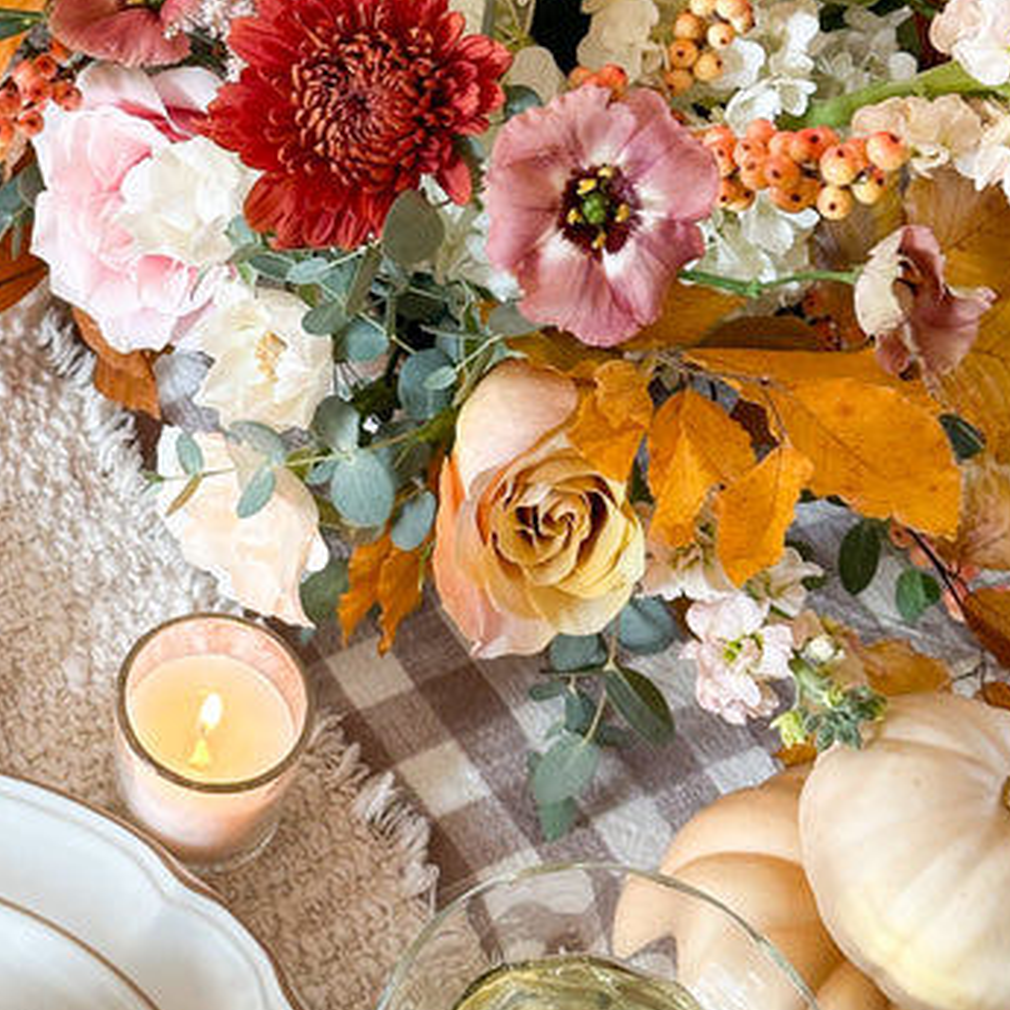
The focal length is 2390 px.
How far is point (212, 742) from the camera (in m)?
0.786
